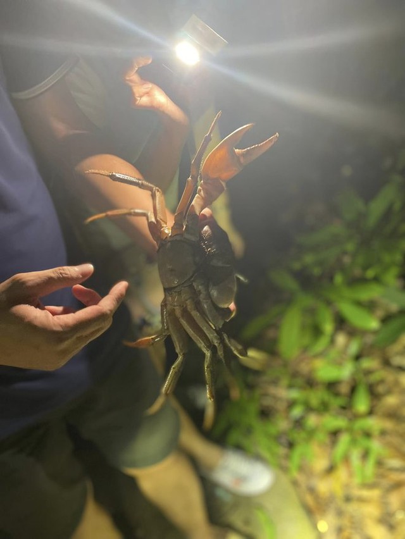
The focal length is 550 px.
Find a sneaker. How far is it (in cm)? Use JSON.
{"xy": [241, 474], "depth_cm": 150.2}
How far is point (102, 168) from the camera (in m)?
0.771
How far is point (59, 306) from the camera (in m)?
0.770
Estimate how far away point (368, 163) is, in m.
1.904
